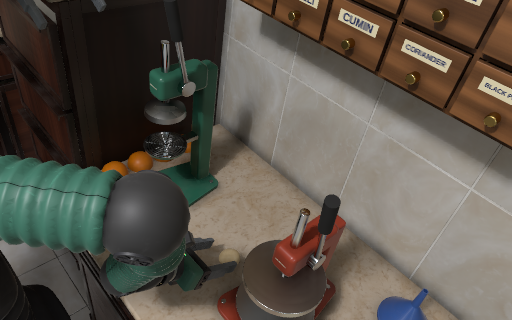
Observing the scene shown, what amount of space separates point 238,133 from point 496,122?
848 millimetres

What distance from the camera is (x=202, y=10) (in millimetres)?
1080

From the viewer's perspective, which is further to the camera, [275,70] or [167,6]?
[275,70]

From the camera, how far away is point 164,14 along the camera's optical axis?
1.007 metres

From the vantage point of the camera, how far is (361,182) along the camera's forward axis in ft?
3.272

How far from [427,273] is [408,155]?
0.972 ft

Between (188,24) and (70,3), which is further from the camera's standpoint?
(188,24)

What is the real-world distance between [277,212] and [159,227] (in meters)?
0.732

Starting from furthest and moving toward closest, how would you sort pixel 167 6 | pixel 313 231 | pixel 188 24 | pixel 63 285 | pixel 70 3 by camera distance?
pixel 63 285 → pixel 188 24 → pixel 70 3 → pixel 313 231 → pixel 167 6

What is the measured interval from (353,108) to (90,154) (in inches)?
27.55

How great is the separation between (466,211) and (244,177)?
585 mm

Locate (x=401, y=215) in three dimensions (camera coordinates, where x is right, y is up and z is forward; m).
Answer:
(0.340, -0.130, 0.943)

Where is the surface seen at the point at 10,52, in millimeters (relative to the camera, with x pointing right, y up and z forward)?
(-721, 316, 1186)

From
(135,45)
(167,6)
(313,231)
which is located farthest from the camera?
(135,45)

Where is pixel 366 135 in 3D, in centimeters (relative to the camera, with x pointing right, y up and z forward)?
(25.5, 5.7, 93.4)

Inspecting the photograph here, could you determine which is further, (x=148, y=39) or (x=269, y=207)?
(x=269, y=207)

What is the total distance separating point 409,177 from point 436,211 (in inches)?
3.56

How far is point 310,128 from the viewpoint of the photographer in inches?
41.73

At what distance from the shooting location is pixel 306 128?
3.514 feet

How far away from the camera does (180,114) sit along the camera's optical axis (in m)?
0.893

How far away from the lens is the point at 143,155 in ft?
3.728

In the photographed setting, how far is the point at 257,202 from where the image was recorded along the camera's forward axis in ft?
3.636

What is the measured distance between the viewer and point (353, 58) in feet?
2.341
